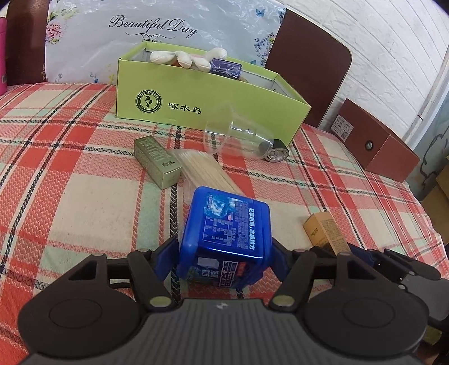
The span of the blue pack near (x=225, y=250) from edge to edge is 5 centimeters.
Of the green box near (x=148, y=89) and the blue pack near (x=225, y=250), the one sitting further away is the green box.
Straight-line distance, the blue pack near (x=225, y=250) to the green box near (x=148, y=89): 22 centimeters.
